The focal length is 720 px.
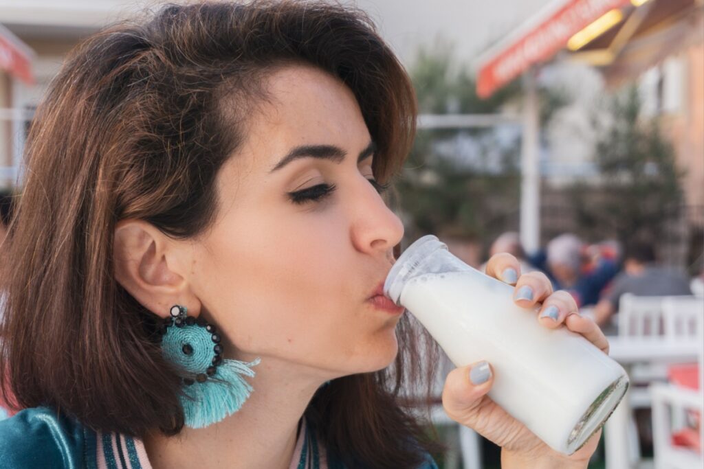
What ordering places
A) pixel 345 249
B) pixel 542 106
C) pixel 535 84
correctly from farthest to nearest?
pixel 542 106, pixel 535 84, pixel 345 249

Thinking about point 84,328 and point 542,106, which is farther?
point 542,106

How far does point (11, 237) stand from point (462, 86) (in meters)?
12.1

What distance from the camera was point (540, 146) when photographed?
45.5 ft

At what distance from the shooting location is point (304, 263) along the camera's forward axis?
121cm

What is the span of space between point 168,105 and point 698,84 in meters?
13.7

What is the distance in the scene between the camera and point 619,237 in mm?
14352

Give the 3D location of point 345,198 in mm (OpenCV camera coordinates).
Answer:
(-12, -64, 1288)

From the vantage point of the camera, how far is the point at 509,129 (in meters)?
12.9

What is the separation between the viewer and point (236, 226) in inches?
49.1

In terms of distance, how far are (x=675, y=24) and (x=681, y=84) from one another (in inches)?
385

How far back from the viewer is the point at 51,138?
1353 mm

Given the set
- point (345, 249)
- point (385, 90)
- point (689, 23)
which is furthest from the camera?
point (689, 23)

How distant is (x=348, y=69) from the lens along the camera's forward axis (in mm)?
1499

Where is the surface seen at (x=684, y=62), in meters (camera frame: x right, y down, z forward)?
(5.90, -3.06, 12.70)

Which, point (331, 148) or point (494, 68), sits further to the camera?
point (494, 68)

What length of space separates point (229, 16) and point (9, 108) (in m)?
7.61

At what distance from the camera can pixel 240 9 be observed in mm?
1396

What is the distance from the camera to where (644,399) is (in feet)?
16.3

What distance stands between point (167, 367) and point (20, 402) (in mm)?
355

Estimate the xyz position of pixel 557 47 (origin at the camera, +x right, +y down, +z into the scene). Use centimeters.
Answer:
(123, -112, 429)

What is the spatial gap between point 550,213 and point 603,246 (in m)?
4.14
